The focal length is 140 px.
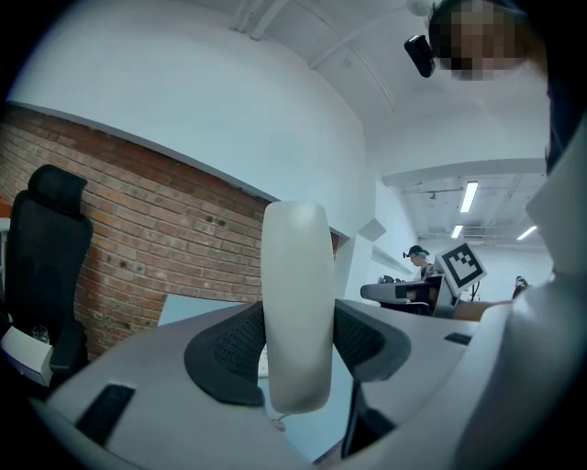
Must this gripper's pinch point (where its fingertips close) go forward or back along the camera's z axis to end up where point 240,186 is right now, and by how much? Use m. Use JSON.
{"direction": "forward", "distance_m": 0.611}

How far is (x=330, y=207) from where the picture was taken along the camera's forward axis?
1.076m

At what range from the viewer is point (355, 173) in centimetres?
132.8

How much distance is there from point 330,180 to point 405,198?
2.974 meters

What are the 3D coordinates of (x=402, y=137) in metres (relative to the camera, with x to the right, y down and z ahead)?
(1.227, -1.115, 1.165)

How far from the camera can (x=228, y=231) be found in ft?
2.459

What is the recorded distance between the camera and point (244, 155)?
655mm

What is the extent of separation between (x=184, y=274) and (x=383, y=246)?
223.3cm

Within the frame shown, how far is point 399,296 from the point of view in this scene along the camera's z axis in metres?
0.166

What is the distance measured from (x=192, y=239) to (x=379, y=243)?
1.975m

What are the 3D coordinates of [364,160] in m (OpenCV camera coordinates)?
(0.852, -0.913, 1.492)

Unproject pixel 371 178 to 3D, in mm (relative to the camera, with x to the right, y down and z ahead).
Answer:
(782, -569, 1262)

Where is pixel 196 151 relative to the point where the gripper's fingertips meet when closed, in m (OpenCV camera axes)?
(-0.468, -0.437, 0.401)

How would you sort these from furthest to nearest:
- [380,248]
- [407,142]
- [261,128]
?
[380,248] > [407,142] > [261,128]

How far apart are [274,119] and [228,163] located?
1.532 ft

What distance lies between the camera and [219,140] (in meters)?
0.570

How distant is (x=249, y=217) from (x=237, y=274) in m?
0.360

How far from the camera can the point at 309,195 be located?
36.92 inches

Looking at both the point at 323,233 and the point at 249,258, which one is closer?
the point at 323,233

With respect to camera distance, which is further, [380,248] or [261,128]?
[380,248]

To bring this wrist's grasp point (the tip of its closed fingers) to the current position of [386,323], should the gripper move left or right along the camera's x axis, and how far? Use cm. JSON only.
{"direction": "right", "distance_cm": 3.3}

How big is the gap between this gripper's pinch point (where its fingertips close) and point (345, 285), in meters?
1.217

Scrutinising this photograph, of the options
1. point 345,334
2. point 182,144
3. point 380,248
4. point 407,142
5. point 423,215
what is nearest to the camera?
point 345,334

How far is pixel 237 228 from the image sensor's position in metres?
0.779

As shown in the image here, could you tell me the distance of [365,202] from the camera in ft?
4.076

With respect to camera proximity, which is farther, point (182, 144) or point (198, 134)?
point (198, 134)

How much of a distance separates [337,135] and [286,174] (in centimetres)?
82.7
